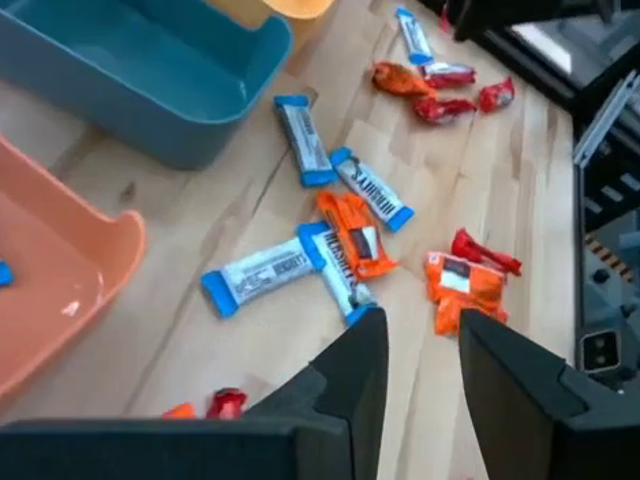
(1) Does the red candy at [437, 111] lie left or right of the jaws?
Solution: Right
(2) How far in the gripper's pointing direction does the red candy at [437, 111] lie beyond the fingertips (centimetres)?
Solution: 44 cm
